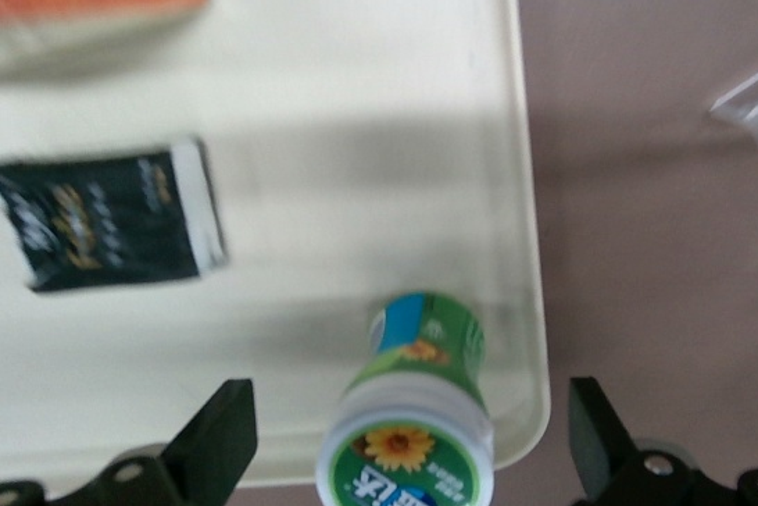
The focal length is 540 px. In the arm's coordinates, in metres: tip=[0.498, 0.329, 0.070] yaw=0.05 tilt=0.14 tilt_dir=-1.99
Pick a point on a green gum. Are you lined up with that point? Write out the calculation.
Green gum: at (411, 417)
Going straight down, the gripper lands at: (418, 374)
Gap right in the picture ≈ -0.001 m
Gap up in the picture ≈ -0.008 m
Picture right, in the arm's axes = (cos(yaw), sin(yaw)) = (cos(0.05), sin(0.05)) = (0.999, 0.050)
Picture up, in the arm's axes = (-sin(yaw), cos(yaw)) = (-0.050, 0.999)
Move = gap right × picture right + gap up × picture up = -0.001 × (0.999, 0.050) + (-0.008) × (-0.050, 0.999) = (-0.001, -0.008) m
Target = tip + move = (0.498, 0.329) + (-0.001, -0.008) = (0.497, 0.321) m
Length of the move = √((-0.001)² + (-0.008)²) = 0.008 m
Lined up (within 0.02 m)? 0.008 < 0.02, so yes
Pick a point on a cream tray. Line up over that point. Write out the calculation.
Cream tray: at (349, 34)
Going straight down, the gripper lands at: (418, 374)
Gap right in the picture ≈ -0.032 m
Gap up in the picture ≈ 0.101 m
Picture right, in the arm's axes = (cos(yaw), sin(yaw)) = (cos(0.05), sin(0.05)) = (0.999, 0.050)
Picture up, in the arm's axes = (-sin(yaw), cos(yaw)) = (-0.050, 0.999)
Move = gap right × picture right + gap up × picture up = -0.032 × (0.999, 0.050) + 0.101 × (-0.050, 0.999) = (-0.037, 0.099) m
Target = tip + move = (0.498, 0.329) + (-0.037, 0.099) = (0.461, 0.428) m
Length of the move = √((-0.037)² + 0.099²) = 0.106 m
Lined up to begin with (within 0.02 m)? 0.106 ≥ 0.02, so no
